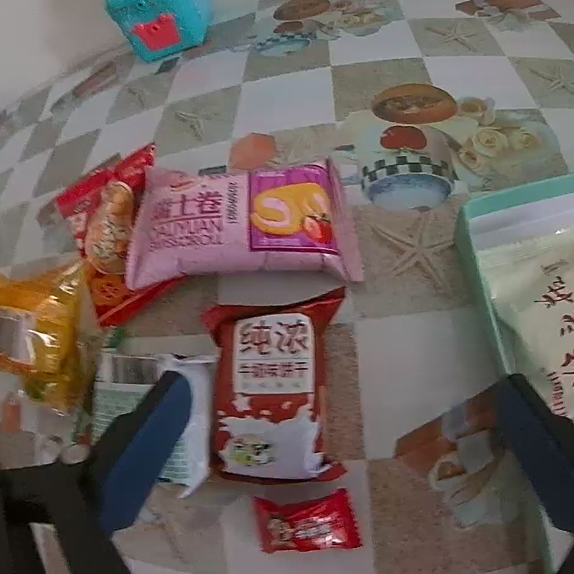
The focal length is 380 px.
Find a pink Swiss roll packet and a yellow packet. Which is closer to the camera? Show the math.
Pink Swiss roll packet: at (241, 217), depth ~ 15.2 cm
Yellow packet: at (23, 330), depth ~ 12.4 cm
Compare the depths: 12.4 < 15.2
Answer: yellow packet
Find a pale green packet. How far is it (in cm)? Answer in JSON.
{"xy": [566, 316], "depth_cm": 13.3}
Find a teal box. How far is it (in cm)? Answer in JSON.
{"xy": [160, 2], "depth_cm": 23.4}
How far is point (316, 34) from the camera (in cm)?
26.6
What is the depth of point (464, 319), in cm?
16.0
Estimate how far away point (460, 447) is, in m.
0.14
